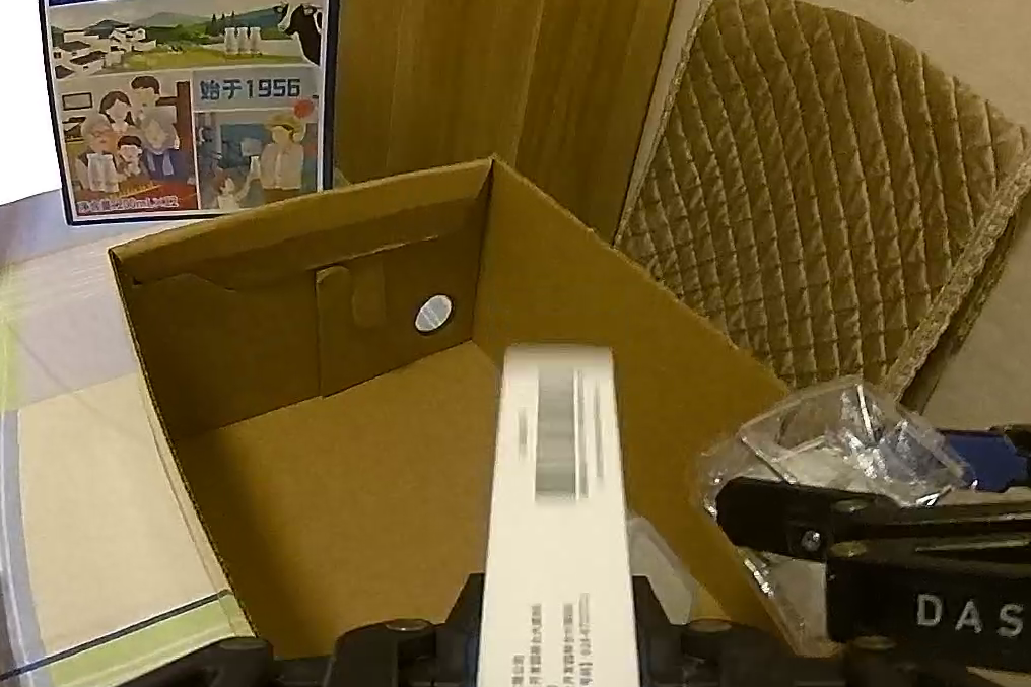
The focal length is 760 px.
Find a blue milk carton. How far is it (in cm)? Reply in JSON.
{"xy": [191, 36], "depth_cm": 43.7}
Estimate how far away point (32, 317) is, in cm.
43.1
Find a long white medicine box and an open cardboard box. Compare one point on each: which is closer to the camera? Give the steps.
Long white medicine box: pixel (559, 533), depth ~ 11.9 cm
Open cardboard box: pixel (221, 330), depth ~ 35.3 cm
Depths: 11.9 < 35.3
Closer to the camera: long white medicine box
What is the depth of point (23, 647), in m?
0.277
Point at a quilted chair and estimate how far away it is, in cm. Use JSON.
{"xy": [820, 190], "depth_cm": 70.6}
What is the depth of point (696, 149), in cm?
81.2
